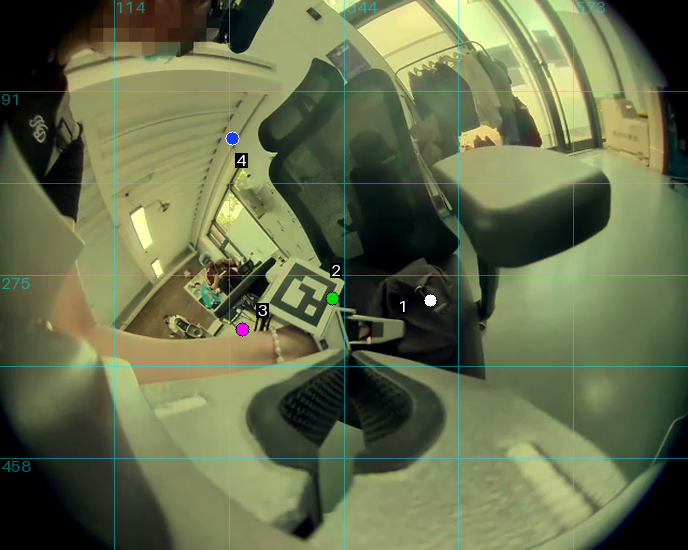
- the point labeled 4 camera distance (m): 1.792
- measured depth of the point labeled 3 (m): 3.221
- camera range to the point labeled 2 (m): 0.161
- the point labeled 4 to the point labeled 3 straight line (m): 3.723
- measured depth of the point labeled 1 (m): 0.232
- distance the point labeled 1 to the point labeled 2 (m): 0.160
